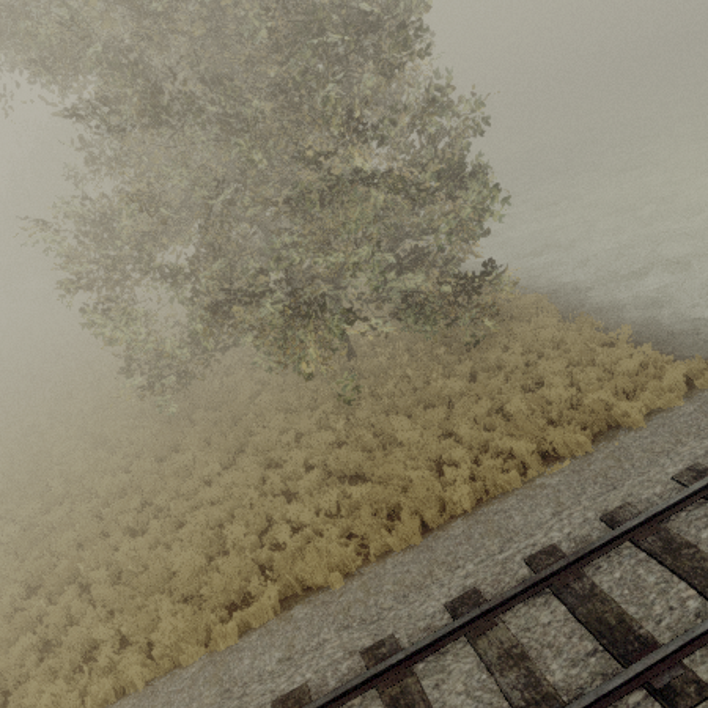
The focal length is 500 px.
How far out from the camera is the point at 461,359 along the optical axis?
14.7 metres

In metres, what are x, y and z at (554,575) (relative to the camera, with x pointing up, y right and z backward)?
(-3.16, 2.83, -7.36)

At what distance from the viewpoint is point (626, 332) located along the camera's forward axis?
42.4ft

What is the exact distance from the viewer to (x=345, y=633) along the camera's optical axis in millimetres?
7743

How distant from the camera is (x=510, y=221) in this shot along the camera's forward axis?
87.5ft

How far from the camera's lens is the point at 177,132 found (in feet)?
31.4

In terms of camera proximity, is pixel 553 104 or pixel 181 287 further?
pixel 553 104

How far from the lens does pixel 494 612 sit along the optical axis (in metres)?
7.14

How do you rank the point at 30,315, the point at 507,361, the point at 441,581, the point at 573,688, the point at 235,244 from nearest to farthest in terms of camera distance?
the point at 573,688, the point at 441,581, the point at 235,244, the point at 507,361, the point at 30,315

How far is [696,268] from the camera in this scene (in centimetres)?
1620

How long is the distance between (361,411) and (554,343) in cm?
557

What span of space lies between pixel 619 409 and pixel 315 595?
7028mm

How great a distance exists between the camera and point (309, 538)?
34.4 feet

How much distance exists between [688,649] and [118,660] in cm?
898

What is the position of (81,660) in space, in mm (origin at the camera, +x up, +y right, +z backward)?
(-5801, -5187, -9235)

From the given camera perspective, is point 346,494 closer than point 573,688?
No

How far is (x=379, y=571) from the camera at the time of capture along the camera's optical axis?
8638 mm

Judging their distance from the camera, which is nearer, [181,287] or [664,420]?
[664,420]

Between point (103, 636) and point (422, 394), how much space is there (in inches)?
357

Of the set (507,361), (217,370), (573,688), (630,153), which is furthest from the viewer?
(630,153)

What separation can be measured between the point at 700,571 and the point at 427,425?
633 centimetres

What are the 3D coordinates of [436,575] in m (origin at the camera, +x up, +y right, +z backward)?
(-3.58, 1.31, -8.23)
